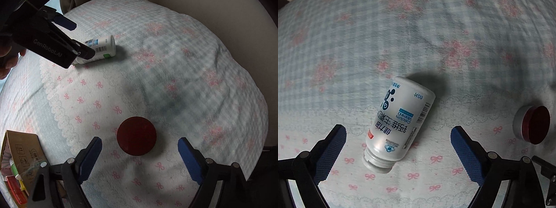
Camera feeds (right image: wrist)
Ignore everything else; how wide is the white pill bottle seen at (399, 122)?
4.4 cm

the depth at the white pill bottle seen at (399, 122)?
12.0 cm

